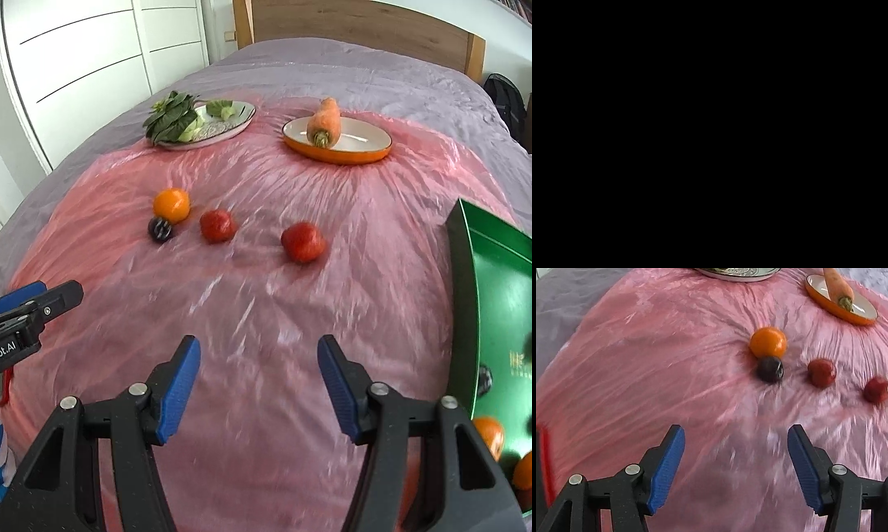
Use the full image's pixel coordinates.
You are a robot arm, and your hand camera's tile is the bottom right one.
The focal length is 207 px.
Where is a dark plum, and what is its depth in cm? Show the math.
Position in the image: (769, 369)
Endpoints: (755, 370), (783, 370)
Apparent size = 783 - 755 = 28 px
Real size ≈ 2.8 cm
Distance = focal length · real size / apparent size = 207 · 2.8 / 28 = 20.7 cm
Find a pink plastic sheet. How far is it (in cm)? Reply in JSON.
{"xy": [666, 357], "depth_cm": 18.3}
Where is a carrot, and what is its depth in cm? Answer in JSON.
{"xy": [838, 284], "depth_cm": 32.7}
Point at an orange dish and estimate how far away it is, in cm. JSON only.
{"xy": [861, 318], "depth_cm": 30.9}
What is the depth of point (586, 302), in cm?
21.5
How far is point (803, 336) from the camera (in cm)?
25.5
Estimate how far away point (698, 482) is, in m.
0.131
